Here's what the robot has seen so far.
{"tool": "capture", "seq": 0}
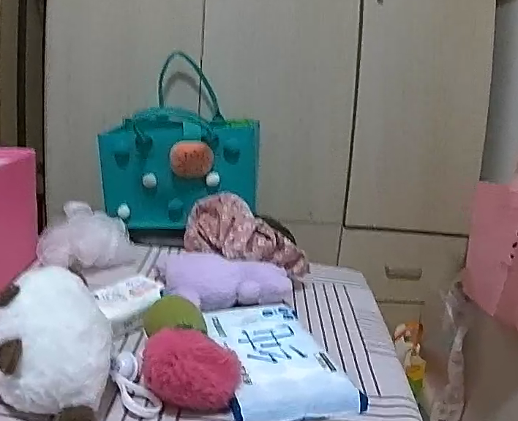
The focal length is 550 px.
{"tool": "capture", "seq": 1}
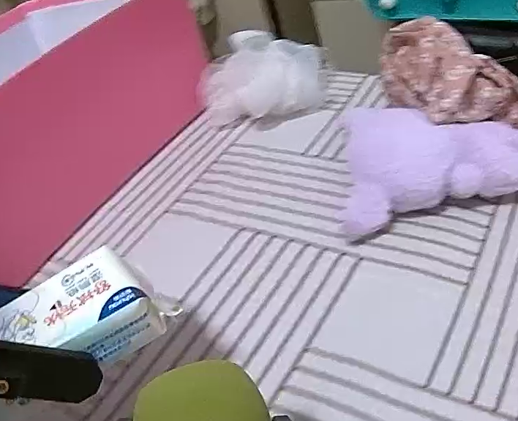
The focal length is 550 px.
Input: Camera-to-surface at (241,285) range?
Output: ~26.0 centimeters
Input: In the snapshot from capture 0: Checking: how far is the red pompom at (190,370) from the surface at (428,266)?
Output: ~115.1 centimeters
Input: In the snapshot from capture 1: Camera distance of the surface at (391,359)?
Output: ~21.0 centimeters
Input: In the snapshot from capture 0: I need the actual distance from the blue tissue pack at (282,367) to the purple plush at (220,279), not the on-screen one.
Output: ~11.2 centimeters
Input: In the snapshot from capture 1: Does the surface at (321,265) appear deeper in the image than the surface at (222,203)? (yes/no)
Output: No
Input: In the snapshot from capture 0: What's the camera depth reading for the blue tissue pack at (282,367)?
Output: ~32.4 centimeters
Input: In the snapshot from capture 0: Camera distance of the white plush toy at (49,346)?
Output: ~25.0 centimeters
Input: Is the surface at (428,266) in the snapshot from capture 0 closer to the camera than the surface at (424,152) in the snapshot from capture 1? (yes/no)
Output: No
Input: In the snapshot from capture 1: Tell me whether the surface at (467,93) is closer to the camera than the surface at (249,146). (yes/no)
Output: Yes
